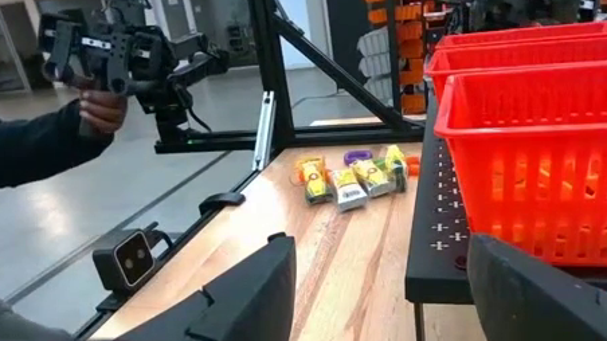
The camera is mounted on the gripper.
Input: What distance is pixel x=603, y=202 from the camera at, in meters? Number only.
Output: 0.139
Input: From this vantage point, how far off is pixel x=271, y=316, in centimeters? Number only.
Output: 8.3
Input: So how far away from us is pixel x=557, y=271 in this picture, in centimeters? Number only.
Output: 7.9
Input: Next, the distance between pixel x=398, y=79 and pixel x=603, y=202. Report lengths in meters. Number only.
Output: 3.085
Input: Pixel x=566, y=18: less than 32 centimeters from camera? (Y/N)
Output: N.
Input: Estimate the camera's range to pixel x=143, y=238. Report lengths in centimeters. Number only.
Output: 48.3
